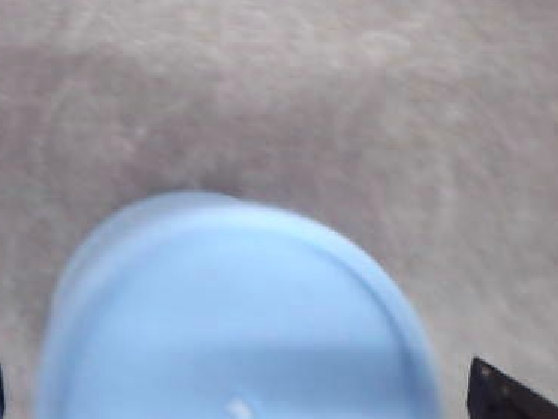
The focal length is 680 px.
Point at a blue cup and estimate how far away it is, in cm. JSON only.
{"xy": [237, 404], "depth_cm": 9.5}
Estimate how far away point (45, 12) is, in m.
0.205
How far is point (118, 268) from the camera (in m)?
0.094
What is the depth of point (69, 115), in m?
0.204
